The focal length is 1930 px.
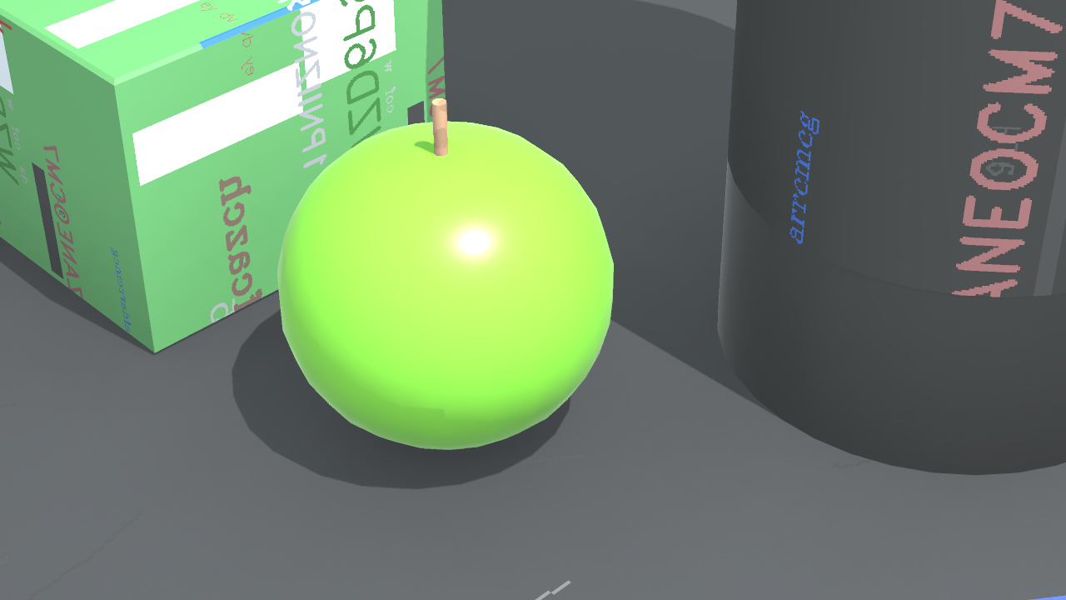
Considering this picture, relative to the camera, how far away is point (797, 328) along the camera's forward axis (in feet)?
1.148

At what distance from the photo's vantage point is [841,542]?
13.25 inches

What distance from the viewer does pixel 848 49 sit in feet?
1.024

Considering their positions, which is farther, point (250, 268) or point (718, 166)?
point (718, 166)

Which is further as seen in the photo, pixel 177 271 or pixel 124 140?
pixel 177 271

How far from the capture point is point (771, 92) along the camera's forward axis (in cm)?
33.2

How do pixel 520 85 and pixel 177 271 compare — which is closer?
pixel 177 271

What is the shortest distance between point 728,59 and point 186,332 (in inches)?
6.44

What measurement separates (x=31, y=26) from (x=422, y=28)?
7.9cm

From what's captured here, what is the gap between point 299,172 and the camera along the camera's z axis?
38.7cm

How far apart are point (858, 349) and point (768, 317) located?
0.81 inches

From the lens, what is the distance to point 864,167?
12.66 inches

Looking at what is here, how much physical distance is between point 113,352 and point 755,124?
136mm

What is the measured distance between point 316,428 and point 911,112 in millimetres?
127

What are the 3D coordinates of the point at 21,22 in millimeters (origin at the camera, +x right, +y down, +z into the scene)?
(-97, -52, 363)

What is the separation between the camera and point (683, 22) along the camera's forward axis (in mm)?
493

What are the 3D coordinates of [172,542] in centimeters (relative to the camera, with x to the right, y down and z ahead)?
(-6.3, 4.2, 33.8)

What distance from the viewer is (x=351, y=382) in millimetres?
332

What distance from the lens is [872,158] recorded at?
32.0cm

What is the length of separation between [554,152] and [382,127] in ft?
0.184

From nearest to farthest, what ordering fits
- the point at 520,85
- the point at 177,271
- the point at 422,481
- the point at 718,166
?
1. the point at 422,481
2. the point at 177,271
3. the point at 718,166
4. the point at 520,85

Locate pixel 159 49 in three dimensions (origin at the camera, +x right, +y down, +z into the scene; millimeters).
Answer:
(-69, -46, 354)

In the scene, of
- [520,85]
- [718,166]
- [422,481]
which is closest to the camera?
[422,481]
